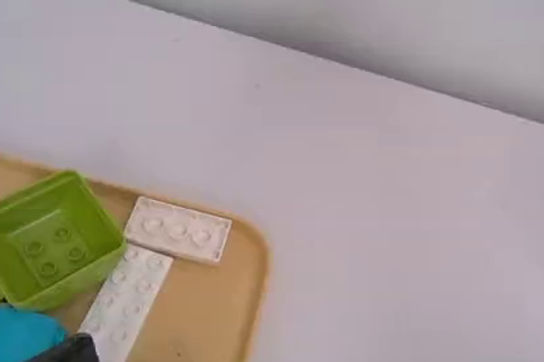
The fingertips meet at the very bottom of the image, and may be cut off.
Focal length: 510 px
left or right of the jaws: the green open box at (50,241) Left
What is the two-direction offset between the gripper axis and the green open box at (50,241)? Left by 17.9 cm, down by 9.9 cm
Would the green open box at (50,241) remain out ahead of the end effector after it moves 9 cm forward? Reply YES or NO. YES
